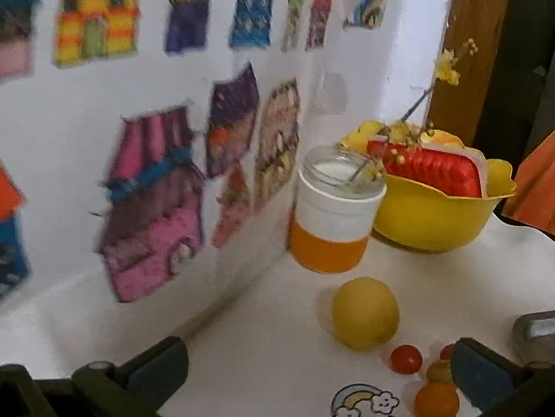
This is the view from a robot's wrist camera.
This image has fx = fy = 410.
1. If you convert top-origin pixel y to y-up coordinates using y' = height - y, which has the smaller y', the small orange seen at (x=437, y=403) or the lemon seen at (x=363, y=308)?
The small orange.
2. A crop window starts centred on the image; to bring it closer to the small orange seen at (x=437, y=403), should it slide right or left?
Right.
3. If the robot collected items in top-down order as shown in the photo, which of the small orange seen at (x=437, y=403) or the lemon seen at (x=363, y=308) would be collected later?
The small orange.
